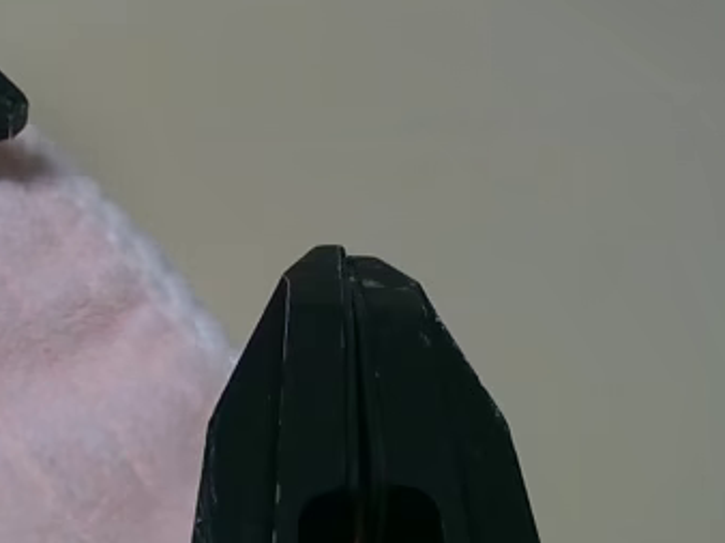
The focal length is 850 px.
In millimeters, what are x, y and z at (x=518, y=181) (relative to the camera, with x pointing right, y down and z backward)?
(52, -31, -293)

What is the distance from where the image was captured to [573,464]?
0.205m

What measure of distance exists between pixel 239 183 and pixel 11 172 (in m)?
0.105

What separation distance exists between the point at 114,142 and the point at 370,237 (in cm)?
9.4

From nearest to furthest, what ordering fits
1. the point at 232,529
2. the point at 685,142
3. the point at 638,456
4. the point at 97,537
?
the point at 232,529 → the point at 97,537 → the point at 638,456 → the point at 685,142

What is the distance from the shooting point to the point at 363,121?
310mm

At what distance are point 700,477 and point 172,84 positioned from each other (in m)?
0.216

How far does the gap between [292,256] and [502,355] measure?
0.211ft

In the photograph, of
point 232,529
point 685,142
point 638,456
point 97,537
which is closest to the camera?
point 232,529

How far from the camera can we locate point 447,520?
77 mm

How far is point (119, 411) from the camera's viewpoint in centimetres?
13.2

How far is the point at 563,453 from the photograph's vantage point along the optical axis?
8.13 inches

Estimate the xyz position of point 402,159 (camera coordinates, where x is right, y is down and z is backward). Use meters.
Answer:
(0.013, -0.038, -0.292)

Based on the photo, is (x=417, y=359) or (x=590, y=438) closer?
(x=417, y=359)

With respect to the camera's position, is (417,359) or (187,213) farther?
(187,213)

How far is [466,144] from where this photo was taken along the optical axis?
0.307 meters

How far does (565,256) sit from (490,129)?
0.072 m

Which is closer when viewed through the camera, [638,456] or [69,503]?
[69,503]

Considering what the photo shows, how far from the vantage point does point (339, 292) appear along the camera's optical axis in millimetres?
108

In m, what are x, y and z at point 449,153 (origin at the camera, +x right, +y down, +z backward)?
(0.030, -0.042, -0.300)

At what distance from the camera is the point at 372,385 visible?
9.2cm

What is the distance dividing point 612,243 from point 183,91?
0.160m

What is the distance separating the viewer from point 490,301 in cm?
24.4
